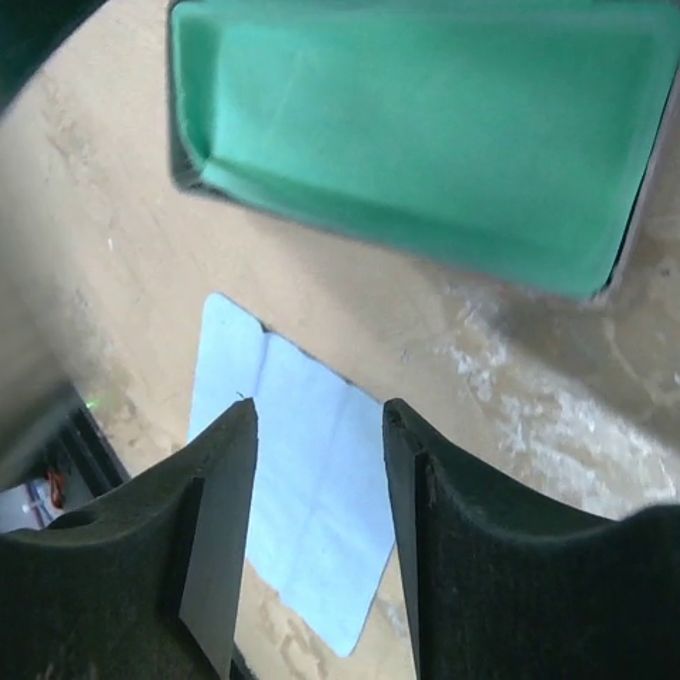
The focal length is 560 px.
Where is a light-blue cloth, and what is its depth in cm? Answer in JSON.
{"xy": [319, 544], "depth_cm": 25.6}
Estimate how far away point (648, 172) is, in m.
0.134
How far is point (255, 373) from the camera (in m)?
0.262
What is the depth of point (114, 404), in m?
0.380
